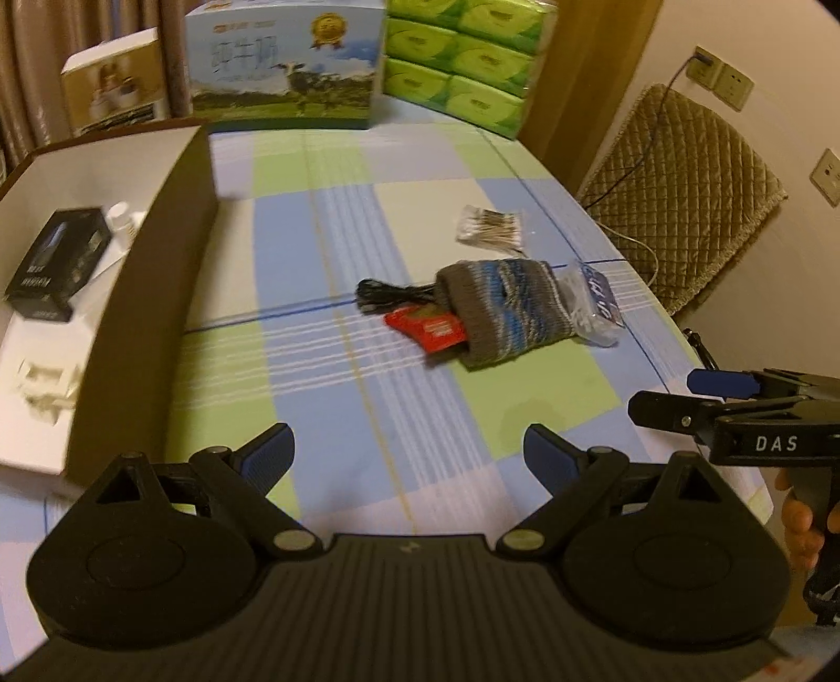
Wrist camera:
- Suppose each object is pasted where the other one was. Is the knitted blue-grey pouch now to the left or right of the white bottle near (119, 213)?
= left
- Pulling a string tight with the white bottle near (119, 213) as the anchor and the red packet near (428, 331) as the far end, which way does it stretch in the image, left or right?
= right
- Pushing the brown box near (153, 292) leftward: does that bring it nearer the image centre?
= no
